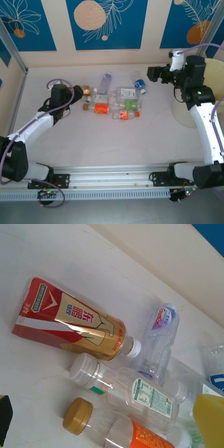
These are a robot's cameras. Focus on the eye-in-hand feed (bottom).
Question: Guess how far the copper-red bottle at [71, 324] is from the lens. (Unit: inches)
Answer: 8.2 inches

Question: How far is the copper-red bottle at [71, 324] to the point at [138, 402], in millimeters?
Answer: 131 millimeters

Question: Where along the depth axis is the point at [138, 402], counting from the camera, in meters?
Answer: 0.238 meters

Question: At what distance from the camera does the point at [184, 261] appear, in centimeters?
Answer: 43.1 centimeters

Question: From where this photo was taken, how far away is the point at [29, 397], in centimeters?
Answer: 21.5 centimeters

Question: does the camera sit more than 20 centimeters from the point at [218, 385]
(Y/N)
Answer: Y

